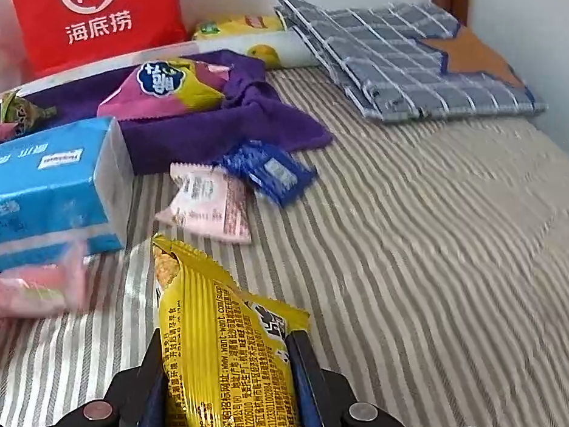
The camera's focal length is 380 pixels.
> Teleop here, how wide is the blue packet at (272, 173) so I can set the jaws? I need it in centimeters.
roughly 5.5 cm
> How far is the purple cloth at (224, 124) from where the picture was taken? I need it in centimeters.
roughly 26.2 cm
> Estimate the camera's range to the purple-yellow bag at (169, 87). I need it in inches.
roughly 11.1 in
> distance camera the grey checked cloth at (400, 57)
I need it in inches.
roughly 14.4 in
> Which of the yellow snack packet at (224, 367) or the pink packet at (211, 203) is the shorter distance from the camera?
the yellow snack packet
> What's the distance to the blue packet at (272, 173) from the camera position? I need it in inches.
roughly 9.3 in
